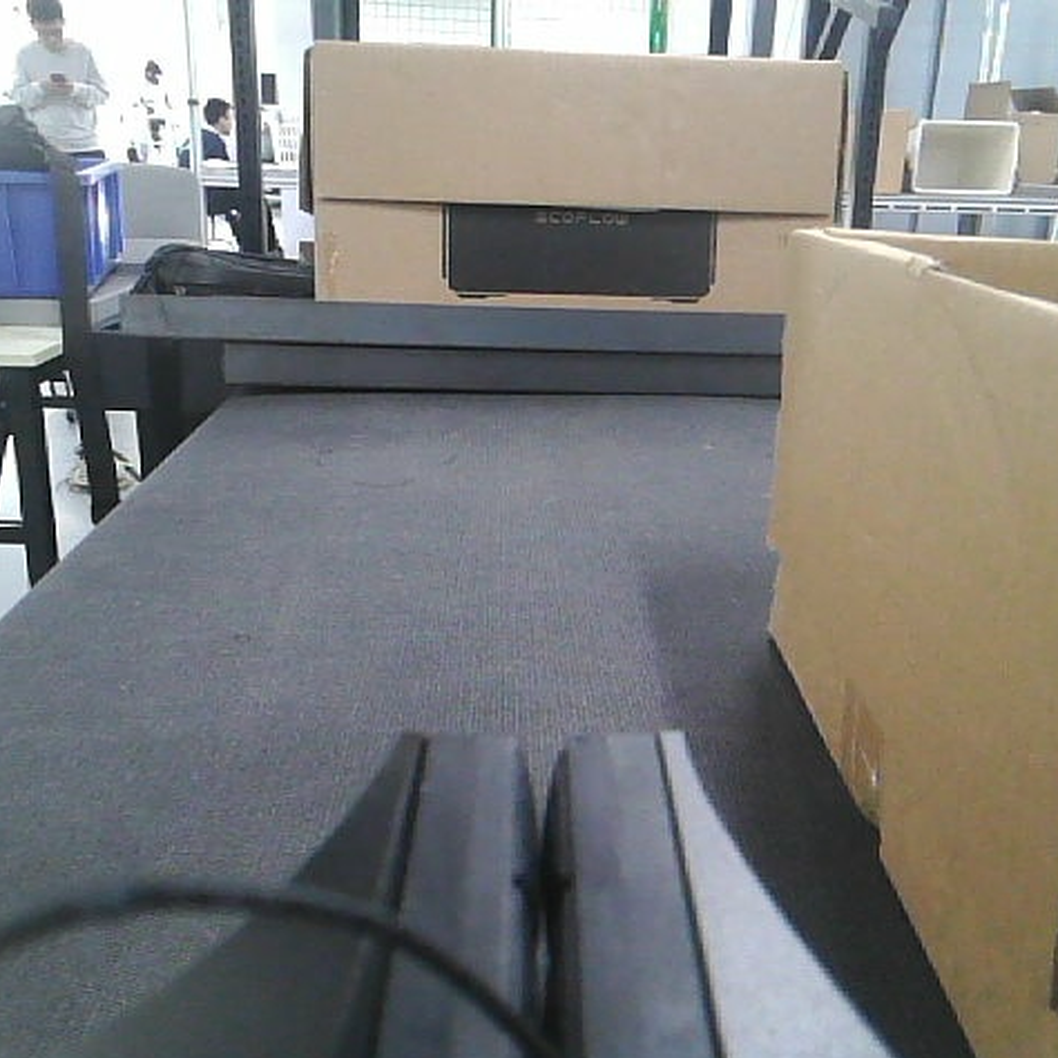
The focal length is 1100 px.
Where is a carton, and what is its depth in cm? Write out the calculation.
Location: (494, 177)
Edge pixels: (312, 170), (836, 186)
Size in the image = √((836 − 312)² + (186 − 170)²) = 524 px
Real size ≈ 48.8 cm
Distance from the camera = focal length × real size / size in the image = 1100 × 48.8 / 524 = 102.4 cm
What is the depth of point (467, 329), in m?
1.032
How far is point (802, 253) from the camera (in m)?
0.471
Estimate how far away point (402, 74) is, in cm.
98.3
